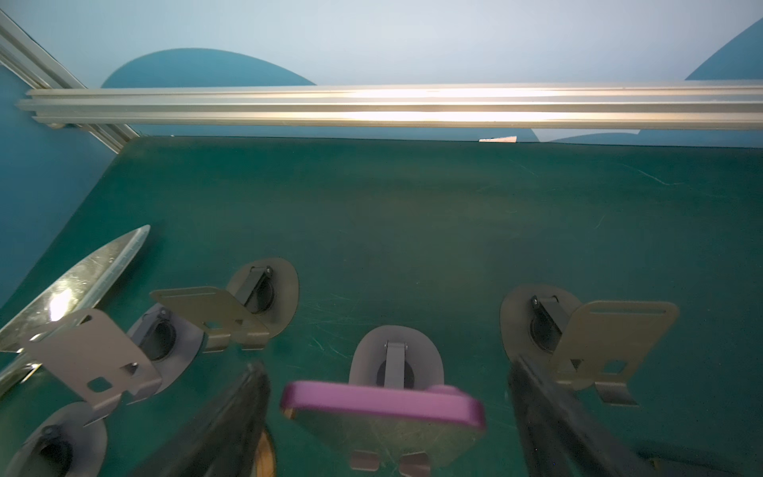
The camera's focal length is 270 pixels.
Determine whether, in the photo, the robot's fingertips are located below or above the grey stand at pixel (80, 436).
above
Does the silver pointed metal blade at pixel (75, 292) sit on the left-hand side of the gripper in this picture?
yes
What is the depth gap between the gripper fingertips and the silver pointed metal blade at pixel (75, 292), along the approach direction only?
16.1 centimetres
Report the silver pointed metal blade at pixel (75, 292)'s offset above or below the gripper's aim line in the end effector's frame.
10.6 centimetres down
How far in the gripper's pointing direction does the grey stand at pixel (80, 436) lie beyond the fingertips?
7.3 centimetres
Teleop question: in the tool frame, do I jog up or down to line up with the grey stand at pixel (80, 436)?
down
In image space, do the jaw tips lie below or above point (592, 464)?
above
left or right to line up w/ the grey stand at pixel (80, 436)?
left
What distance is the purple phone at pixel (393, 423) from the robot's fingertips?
1.6 centimetres
